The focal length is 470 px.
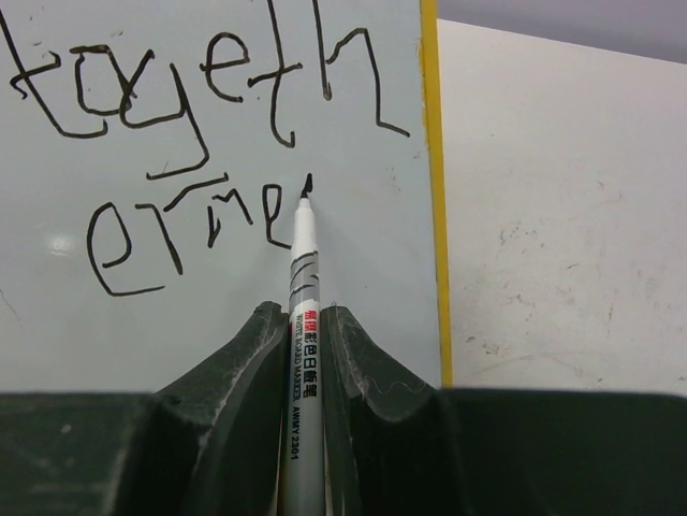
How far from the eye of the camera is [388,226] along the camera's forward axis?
20.9cm

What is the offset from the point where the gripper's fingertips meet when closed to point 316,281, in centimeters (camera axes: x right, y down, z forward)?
(0.4, -1.1, 0.2)

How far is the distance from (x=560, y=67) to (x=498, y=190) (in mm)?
169

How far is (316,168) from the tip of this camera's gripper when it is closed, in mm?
69

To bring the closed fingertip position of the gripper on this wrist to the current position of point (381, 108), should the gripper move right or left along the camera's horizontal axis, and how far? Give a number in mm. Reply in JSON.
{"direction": "right", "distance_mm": 28}

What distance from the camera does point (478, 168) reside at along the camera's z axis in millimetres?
393

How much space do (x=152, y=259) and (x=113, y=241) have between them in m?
0.02

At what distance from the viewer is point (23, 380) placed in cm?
20.1

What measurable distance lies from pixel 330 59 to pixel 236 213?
0.231 ft

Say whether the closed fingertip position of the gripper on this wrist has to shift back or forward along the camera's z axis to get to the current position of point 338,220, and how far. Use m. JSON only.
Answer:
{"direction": "forward", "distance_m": 0.054}

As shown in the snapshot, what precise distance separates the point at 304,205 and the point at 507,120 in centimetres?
29.8

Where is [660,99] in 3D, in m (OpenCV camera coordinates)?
(0.283, -0.142, 0.431)

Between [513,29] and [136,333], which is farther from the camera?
[513,29]

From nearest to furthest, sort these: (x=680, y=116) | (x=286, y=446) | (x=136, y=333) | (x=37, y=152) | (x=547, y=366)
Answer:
(x=286, y=446), (x=37, y=152), (x=136, y=333), (x=547, y=366), (x=680, y=116)

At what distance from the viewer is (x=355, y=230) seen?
0.21 metres

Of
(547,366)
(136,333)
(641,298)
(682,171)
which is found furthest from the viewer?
(682,171)

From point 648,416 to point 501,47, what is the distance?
509 mm

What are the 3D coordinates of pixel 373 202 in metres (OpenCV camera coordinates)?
(0.012, -0.024, 0.203)

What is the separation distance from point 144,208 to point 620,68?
1.522ft

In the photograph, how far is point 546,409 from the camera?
0.106ft

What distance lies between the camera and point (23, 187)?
0.550 feet

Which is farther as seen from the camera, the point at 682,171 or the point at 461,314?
the point at 682,171

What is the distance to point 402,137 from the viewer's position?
193 millimetres

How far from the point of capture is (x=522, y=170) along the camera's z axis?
1.285 ft

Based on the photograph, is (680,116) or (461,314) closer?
(461,314)

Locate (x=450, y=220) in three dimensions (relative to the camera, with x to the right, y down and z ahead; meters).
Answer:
(0.082, -0.029, 0.367)

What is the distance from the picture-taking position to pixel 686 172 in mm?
389
